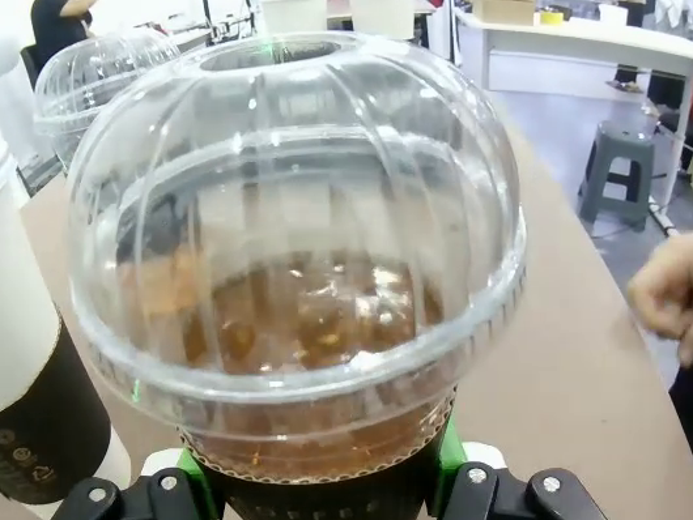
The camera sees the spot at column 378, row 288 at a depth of 7.6 cm.
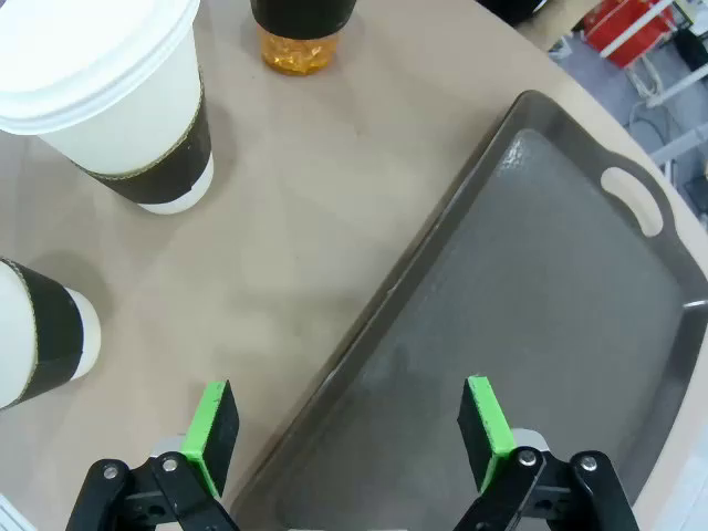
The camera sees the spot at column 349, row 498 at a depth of 23.2 cm.
